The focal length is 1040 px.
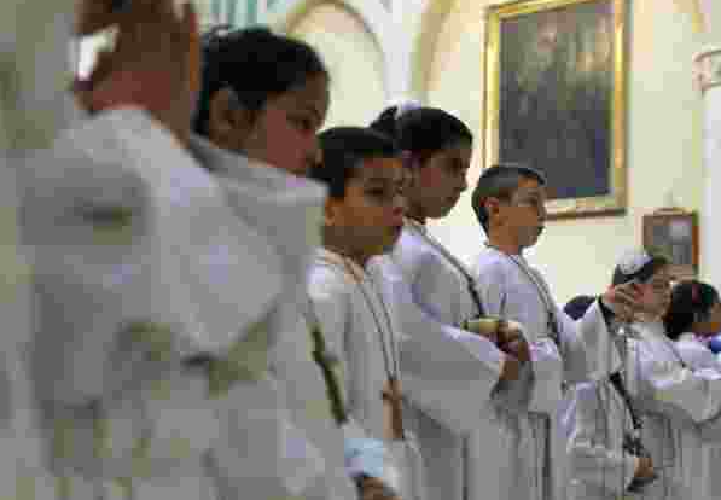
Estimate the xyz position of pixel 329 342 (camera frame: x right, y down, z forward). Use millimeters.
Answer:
(-64, 186, 2095)

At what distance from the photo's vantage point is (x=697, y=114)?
10051 mm

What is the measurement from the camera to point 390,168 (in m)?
2.43

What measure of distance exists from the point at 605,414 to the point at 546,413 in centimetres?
86

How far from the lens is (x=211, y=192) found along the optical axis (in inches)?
38.1

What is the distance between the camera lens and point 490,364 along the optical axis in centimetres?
297

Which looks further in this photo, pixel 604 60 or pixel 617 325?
pixel 604 60

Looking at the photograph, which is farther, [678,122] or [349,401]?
[678,122]

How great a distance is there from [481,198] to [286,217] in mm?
3189

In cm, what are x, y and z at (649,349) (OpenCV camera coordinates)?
(153, 53, 565)

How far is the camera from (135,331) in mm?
971

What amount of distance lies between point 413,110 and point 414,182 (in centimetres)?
23

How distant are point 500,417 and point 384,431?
146cm

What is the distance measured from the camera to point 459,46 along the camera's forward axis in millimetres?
11866

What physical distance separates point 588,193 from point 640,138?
72cm

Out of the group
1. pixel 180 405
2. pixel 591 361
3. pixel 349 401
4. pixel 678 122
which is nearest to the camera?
pixel 180 405

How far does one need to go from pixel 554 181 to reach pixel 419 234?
303 inches

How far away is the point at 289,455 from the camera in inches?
54.9

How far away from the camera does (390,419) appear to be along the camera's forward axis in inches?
94.7

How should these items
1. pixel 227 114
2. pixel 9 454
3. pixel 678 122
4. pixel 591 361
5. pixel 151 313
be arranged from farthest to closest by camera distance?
pixel 678 122
pixel 591 361
pixel 227 114
pixel 151 313
pixel 9 454

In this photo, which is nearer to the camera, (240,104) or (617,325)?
(240,104)

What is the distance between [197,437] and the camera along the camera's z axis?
112 centimetres

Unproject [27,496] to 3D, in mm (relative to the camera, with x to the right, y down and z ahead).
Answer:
(-242, 179, 734)
